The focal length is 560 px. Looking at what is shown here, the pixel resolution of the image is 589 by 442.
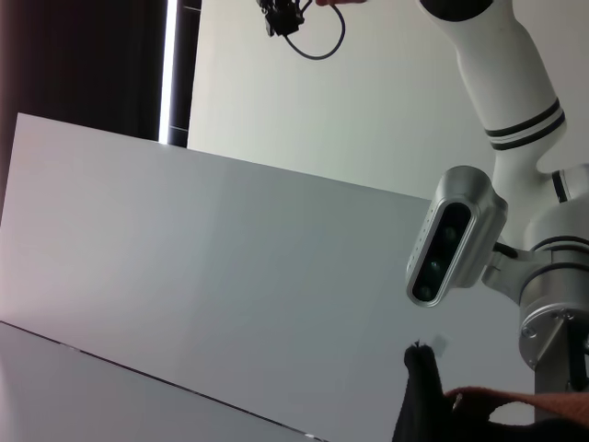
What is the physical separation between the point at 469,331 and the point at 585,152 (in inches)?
46.54

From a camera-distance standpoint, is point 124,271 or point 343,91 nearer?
point 124,271

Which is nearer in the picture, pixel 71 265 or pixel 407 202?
pixel 407 202

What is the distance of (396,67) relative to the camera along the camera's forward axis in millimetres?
1816

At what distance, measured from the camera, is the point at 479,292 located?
0.720 m

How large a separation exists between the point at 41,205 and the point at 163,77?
2.098 meters

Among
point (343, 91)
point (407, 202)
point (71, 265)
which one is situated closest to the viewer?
point (407, 202)

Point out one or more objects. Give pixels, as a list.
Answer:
- bag (419, 404)

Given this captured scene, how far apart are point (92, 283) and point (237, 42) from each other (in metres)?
1.340

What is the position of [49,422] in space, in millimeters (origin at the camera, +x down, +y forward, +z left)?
(262, 747, 315)

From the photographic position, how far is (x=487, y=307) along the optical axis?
0.718 m

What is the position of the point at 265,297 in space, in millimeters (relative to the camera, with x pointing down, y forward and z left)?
(109, 819, 33)

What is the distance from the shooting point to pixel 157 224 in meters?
0.879

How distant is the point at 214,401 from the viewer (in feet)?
2.799

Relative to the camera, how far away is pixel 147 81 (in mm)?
2851

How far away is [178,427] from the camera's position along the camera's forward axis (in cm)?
77.9

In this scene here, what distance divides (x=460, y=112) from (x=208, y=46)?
0.957 metres

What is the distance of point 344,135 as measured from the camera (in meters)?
1.910
